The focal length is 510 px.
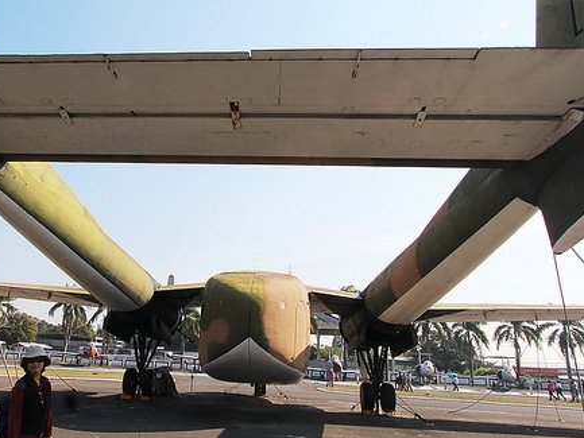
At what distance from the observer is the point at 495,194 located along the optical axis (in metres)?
8.32

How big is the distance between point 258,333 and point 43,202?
16.4 ft

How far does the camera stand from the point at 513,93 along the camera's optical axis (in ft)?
19.6

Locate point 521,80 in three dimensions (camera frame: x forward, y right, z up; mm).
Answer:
(5711, 2358, 1469)

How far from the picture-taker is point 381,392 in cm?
1562

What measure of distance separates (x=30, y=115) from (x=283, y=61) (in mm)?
3356

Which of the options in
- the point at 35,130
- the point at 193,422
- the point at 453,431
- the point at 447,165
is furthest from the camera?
the point at 453,431

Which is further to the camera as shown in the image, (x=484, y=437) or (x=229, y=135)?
(x=484, y=437)

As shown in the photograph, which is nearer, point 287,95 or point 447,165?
point 287,95

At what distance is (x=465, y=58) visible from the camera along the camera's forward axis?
208 inches

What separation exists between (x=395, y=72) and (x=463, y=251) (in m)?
4.96

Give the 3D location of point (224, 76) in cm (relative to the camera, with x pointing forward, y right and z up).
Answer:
(534, -74, 153)

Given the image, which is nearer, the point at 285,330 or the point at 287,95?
the point at 287,95

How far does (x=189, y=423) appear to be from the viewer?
10139mm

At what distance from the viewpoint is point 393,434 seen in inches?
430

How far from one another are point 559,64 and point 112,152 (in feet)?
17.9

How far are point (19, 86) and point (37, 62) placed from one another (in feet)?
2.06

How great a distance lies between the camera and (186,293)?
1482 cm

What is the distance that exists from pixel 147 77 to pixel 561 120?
194 inches

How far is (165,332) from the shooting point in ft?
50.3

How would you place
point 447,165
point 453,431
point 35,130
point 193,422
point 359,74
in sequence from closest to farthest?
point 359,74
point 35,130
point 447,165
point 193,422
point 453,431

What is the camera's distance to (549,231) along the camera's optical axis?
24.3 ft

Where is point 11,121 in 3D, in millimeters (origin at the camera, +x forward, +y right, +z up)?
(6175, -3682, 1275)
